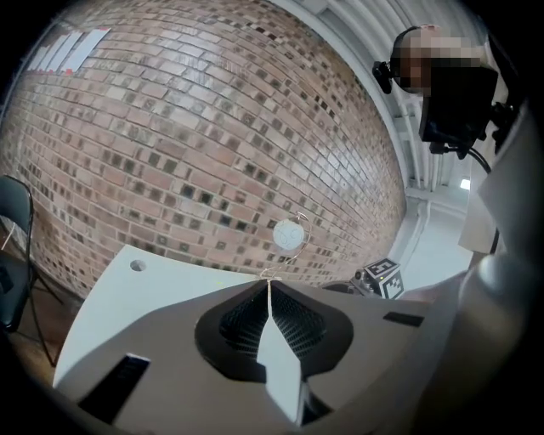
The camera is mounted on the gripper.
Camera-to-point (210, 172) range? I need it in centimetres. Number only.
46.1
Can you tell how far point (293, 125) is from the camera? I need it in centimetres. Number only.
53.2
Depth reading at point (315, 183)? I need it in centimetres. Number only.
68.3
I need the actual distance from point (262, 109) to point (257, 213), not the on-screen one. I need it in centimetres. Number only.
46.8
